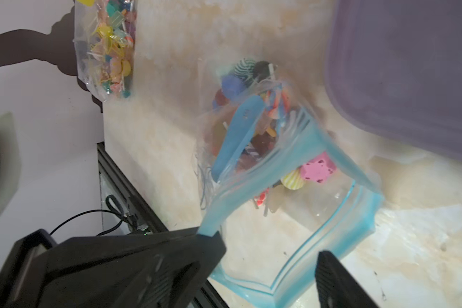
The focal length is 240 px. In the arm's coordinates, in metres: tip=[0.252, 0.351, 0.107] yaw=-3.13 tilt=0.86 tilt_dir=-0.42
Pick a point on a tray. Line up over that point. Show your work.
Tray: at (429, 53)
Where the gripper would land: (348, 199)
Error right in the picture ≈ 0.036 m
Error up in the picture ≈ 0.084 m
Picture right, in the arm's axes = (cos(yaw), sin(yaw)) = (cos(-3.13), sin(-3.13)) = (-1.000, -0.012)
Picture up, in the arm's axes = (-sin(yaw), cos(yaw)) = (0.012, -1.000)
Move = error right · picture right + error up · picture up = 0.036 · (-1.000, -0.012) + 0.084 · (0.012, -1.000) = (-0.035, -0.084) m
New position = tip + move = (0.252, 0.351) + (-0.035, -0.084) = (0.217, 0.267) m
Length of the move = √((-0.035)² + (-0.084)²) = 0.091 m
Lined up to begin with (within 0.02 m)? 0.091 ≥ 0.02, so no
